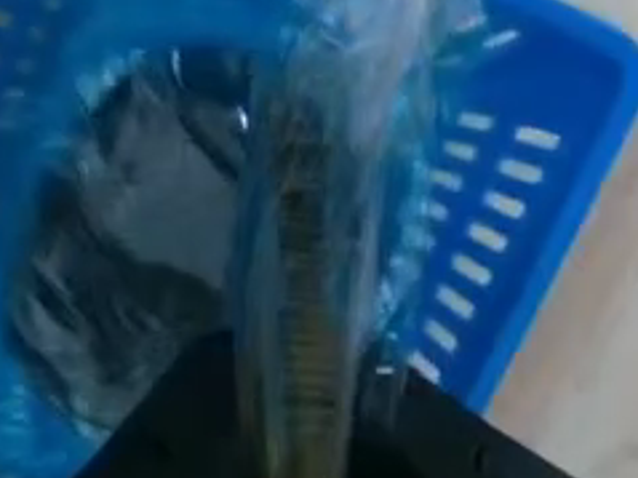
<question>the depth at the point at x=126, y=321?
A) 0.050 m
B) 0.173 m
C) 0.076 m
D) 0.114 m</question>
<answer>B</answer>
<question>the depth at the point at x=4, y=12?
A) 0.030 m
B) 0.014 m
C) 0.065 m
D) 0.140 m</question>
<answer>D</answer>
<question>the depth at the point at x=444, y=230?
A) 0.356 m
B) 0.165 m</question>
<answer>B</answer>
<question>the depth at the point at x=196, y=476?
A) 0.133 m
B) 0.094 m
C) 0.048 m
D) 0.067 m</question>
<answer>D</answer>
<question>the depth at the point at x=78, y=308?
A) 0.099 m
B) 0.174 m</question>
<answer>B</answer>
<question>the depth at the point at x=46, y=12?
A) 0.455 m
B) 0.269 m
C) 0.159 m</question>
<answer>C</answer>
